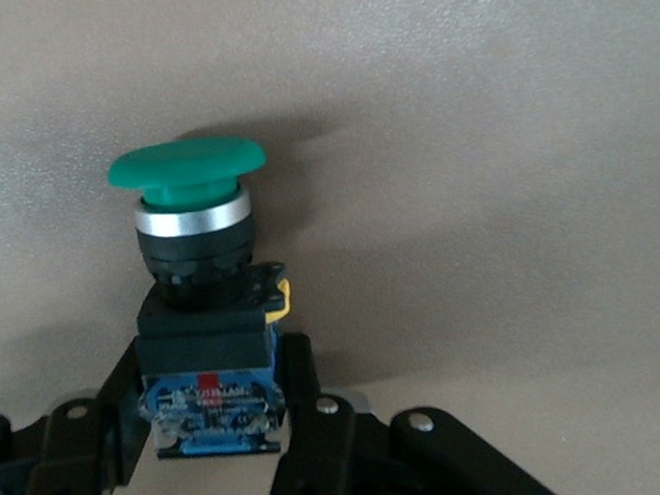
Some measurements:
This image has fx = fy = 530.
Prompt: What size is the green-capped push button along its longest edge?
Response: ~3.6 centimetres

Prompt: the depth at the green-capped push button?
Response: ~11.9 centimetres

